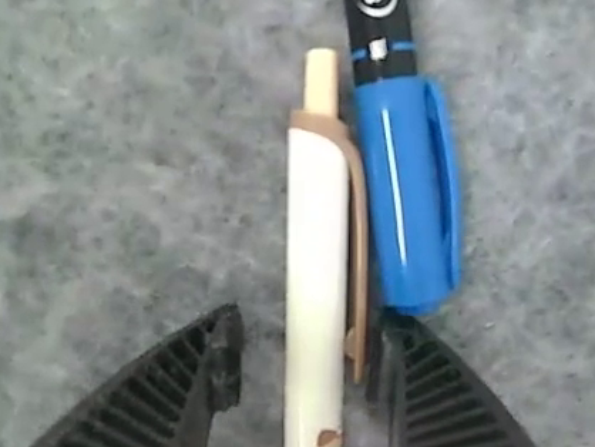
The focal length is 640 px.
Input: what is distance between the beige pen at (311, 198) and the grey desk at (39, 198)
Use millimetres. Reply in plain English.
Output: From the beige pen at (311, 198) to the grey desk at (39, 198) it is 64 millimetres.
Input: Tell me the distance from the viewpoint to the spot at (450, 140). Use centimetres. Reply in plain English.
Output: From where the picture was taken, the spot at (450, 140) is about 13.4 centimetres away.
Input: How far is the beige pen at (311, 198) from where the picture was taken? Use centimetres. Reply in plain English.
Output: The distance between the lens and the beige pen at (311, 198) is 13.5 centimetres.
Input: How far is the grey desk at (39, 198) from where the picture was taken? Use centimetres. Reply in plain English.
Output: The estimated depth of the grey desk at (39, 198) from the camera is 14.9 centimetres.
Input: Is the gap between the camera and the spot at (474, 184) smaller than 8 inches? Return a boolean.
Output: true
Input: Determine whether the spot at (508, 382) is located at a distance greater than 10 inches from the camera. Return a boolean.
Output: false
